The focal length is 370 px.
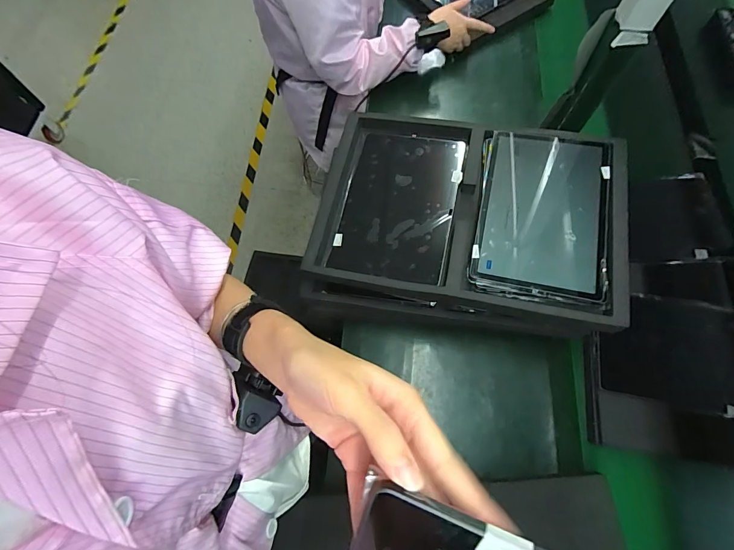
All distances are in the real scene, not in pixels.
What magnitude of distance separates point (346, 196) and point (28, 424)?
1.599 feet

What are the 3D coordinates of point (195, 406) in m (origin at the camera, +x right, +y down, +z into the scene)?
(-0.118, 0.090, 0.255)

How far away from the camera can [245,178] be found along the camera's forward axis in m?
1.79

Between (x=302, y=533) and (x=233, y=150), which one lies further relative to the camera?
(x=233, y=150)

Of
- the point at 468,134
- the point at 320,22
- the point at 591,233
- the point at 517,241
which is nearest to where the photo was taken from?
the point at 468,134

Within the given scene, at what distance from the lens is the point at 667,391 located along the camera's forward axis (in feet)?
1.91

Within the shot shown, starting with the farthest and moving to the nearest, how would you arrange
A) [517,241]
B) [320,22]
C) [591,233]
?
[517,241] → [591,233] → [320,22]

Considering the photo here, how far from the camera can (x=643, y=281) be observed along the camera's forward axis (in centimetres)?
65.8

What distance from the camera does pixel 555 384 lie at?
60.0 centimetres

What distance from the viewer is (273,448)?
425 millimetres

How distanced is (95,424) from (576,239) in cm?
102.0

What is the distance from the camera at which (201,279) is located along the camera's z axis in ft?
1.04

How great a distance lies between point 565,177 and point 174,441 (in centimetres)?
94.8

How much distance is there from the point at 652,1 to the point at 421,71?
1.687ft

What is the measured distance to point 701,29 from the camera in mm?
987

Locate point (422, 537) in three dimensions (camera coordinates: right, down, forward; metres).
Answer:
(0.101, 0.474, 0.669)

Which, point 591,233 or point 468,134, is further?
point 591,233

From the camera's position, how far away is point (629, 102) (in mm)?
878

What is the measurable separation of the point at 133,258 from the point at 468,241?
42.0cm

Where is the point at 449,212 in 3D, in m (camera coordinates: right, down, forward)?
(0.124, -0.094, 0.554)

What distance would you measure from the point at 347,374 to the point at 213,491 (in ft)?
0.66

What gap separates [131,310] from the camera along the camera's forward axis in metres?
0.23

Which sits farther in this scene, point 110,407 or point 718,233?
point 718,233
